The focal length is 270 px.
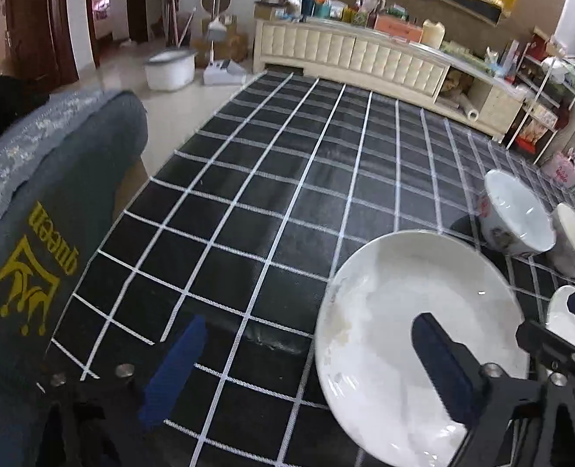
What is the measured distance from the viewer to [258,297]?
18.9 centimetres

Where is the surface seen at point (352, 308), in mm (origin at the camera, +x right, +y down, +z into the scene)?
(43, 50, 169)

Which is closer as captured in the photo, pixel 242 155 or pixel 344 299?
pixel 344 299

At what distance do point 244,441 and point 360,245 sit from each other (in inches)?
7.01

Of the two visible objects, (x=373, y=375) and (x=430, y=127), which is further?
(x=430, y=127)

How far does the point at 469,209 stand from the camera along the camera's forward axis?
26.9 cm

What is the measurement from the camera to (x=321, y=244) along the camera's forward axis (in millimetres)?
221

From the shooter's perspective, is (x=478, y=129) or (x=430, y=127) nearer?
(x=430, y=127)

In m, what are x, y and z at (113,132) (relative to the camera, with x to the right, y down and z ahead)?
(-0.331, -0.188, 0.398)

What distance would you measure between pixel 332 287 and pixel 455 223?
0.186 meters

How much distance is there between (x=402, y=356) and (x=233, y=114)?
0.342 m

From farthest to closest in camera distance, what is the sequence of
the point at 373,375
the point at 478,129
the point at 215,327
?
the point at 478,129 → the point at 215,327 → the point at 373,375

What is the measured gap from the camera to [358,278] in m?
0.177

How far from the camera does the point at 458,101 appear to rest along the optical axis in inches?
52.93

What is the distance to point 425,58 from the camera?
43.96 inches

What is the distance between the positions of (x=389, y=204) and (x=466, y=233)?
0.097 meters

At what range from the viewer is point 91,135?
0.351 m

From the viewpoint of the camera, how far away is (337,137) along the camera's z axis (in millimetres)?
321

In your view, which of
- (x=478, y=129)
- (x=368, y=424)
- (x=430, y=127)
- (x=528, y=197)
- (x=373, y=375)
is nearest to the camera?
(x=368, y=424)

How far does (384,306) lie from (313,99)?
33.7 centimetres

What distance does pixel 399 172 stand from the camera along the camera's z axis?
0.292 m

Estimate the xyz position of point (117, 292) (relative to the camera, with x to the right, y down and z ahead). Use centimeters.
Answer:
(-13.6, 4.6, 17.7)

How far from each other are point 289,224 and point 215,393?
14.8 centimetres
